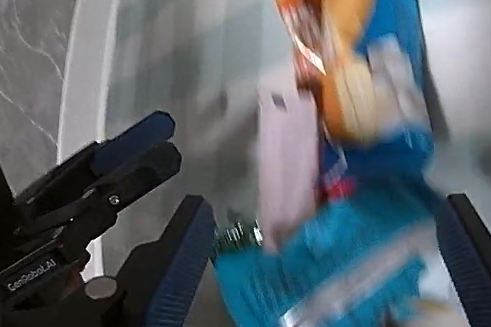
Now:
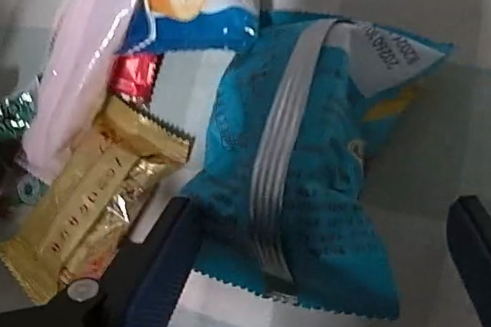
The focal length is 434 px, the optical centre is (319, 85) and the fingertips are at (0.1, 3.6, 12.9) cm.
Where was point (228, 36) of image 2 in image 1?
[408, 158]
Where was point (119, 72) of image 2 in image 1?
[325, 201]
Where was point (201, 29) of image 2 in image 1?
[383, 158]
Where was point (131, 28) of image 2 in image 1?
[321, 160]
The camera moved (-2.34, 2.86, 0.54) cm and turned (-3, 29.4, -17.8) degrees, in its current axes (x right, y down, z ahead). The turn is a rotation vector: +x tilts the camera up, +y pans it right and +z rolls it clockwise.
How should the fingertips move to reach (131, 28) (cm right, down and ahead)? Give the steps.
In image 1: (321, 160)
Lens distortion: significant, but it mostly cancels in the depth
With the camera's turn undone = (321, 160) rotated by (3, -29.4, 17.8) degrees = (57, 105)
Shift in y = 105 - 28 = 77 px
Pixels from centre = 105 - 85 = 20 px
Depth = (focal length · move down - pixels from centre · move ahead) / shift = (434 · 2.86 - 20 · 0.54) / 77 = (1241.24 - 10.8) / 77 = 1230.44 / 77 = 16.0 cm
Right of the camera ≈ -7.5 cm
Down from the camera ≈ -2.3 cm
From the fingertips = (right, down, depth) - fingertips = (-7.5, -2.3, 16.0) - (0.1, 3.6, 12.9) = (-7.6, -5.9, 3.1) cm
Would the fingertips close on that exact spot? no
